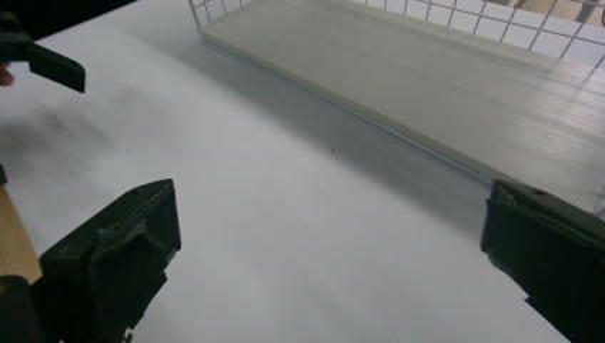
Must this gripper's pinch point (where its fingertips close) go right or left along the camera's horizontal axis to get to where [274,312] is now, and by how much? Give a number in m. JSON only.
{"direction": "left", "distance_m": 0.024}

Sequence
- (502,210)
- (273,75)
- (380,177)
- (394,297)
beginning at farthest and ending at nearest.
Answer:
(273,75), (380,177), (394,297), (502,210)

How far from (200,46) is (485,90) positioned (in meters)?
0.302

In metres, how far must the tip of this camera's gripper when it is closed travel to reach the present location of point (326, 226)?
0.098

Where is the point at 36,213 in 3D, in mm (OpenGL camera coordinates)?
(-199, -32, -231)

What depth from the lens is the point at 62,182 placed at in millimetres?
248

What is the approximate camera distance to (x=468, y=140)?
0.717ft

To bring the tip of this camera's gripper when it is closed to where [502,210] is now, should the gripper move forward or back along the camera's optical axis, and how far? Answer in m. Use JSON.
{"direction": "back", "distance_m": 0.033}

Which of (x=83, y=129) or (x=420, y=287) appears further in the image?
(x=83, y=129)

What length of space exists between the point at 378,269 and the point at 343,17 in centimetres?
27.9

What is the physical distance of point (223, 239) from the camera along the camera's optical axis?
20.6 cm

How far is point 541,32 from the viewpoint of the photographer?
12.59 inches

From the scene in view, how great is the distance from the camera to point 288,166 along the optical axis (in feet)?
0.784

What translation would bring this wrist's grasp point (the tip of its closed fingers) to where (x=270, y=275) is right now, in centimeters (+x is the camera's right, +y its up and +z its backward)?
(-2.8, -5.7, -7.6)

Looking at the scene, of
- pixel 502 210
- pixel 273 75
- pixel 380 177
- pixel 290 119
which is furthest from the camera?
pixel 273 75

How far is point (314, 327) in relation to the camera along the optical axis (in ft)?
0.551

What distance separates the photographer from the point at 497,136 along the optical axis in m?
0.219

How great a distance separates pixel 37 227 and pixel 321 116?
232 mm

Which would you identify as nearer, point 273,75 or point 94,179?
point 94,179

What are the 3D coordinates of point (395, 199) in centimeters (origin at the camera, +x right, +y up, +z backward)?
(6.4, -1.9, -21.3)

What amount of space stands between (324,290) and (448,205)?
0.329 ft

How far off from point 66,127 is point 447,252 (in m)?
0.339

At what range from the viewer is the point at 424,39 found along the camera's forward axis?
30.3 centimetres

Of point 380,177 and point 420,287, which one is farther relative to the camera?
point 380,177

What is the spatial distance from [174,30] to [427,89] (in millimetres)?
318

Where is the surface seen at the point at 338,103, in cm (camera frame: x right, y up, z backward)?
(3.2, 5.9, -27.1)

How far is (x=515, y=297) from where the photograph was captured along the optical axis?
0.551ft
